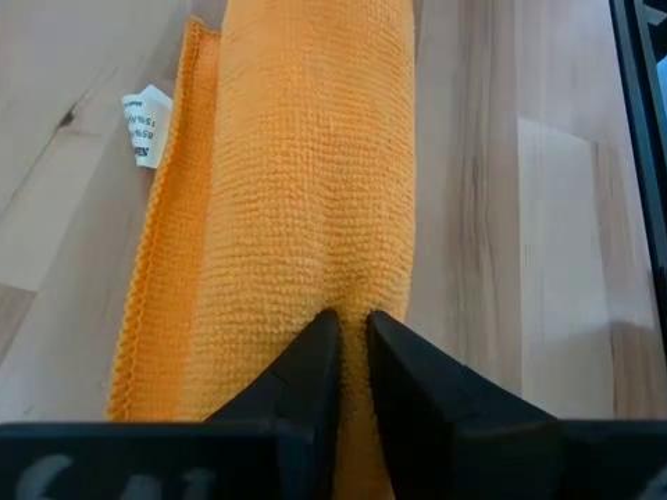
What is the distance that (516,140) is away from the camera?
0.472 ft

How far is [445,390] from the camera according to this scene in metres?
0.067

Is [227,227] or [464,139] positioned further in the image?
[464,139]

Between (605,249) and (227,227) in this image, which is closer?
(227,227)

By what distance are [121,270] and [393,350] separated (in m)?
0.062

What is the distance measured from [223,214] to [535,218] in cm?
9.0

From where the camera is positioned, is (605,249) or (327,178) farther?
(605,249)

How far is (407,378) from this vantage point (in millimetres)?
74

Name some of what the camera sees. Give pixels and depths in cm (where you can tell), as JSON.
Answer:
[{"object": "roll", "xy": [342, 331]}, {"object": "white tag", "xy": [142, 125], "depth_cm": 11.1}]

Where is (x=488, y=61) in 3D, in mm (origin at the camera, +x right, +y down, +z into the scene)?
(51, -62, 152)

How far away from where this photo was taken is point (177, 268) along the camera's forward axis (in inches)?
4.02

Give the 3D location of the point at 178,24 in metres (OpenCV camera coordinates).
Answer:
(-0.044, -0.063, 0.124)

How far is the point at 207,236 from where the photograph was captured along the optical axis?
0.349 ft

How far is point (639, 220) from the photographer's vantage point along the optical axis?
0.480ft

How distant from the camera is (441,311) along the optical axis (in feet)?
0.380

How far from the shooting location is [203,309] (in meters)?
0.099

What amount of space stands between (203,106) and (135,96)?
17 millimetres

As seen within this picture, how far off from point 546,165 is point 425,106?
0.042 m
